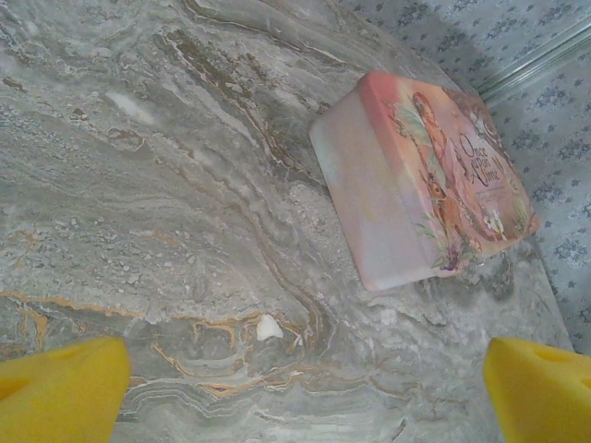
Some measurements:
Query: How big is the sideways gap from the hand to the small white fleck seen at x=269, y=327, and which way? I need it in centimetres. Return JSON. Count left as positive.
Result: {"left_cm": 2.5}
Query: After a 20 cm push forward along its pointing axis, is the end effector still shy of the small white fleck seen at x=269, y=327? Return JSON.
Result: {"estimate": false}
